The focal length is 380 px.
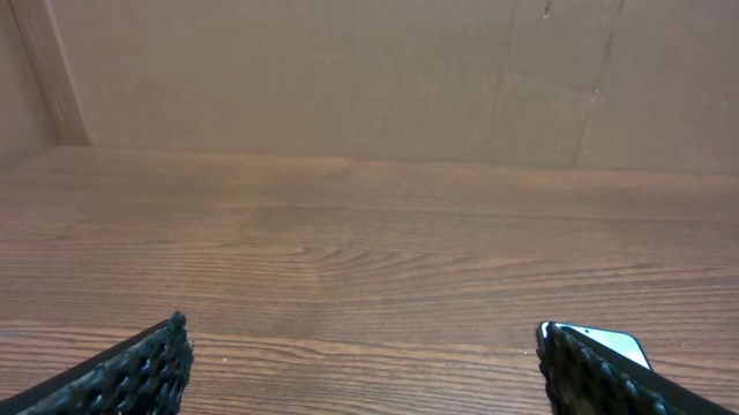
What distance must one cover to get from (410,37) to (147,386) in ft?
1.801

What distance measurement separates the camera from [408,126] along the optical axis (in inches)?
23.59

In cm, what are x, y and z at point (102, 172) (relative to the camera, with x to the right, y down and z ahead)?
(-39.7, -5.4, 54.9)

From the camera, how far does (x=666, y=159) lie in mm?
612

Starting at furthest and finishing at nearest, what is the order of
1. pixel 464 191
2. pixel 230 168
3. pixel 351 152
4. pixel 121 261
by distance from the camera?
1. pixel 351 152
2. pixel 230 168
3. pixel 464 191
4. pixel 121 261

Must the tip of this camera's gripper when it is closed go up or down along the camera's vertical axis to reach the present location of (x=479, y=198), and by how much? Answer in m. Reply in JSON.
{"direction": "up", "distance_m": 0.047}

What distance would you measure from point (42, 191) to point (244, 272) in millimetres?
348

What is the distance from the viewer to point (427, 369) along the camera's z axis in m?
0.280

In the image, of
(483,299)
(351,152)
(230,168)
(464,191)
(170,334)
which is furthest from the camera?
(351,152)

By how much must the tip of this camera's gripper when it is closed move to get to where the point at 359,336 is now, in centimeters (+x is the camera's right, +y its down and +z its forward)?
(-0.8, 7.0, 21.0)

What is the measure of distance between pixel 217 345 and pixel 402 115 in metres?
0.427

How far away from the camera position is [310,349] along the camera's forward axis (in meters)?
0.292

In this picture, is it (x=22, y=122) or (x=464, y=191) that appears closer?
(x=464, y=191)

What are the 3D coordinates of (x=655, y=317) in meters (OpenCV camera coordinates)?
(0.253, 0.097, 0.330)

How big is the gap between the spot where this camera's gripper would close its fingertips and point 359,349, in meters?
0.213

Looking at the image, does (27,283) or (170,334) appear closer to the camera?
(170,334)

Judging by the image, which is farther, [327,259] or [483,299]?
[327,259]

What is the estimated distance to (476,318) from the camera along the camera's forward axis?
32.4 cm

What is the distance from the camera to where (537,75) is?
1.824 ft

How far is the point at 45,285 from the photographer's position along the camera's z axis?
1.128 feet

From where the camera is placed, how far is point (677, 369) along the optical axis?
0.285m

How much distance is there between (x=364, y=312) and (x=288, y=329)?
66mm

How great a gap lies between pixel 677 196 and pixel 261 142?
2.079 feet

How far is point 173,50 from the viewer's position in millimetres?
557

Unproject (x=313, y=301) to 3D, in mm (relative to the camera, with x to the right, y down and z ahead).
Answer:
(-51, 84, 337)

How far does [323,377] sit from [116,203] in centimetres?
37.5

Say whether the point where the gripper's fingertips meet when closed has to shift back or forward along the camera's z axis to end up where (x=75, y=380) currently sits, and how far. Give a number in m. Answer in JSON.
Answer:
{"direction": "back", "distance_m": 0.033}
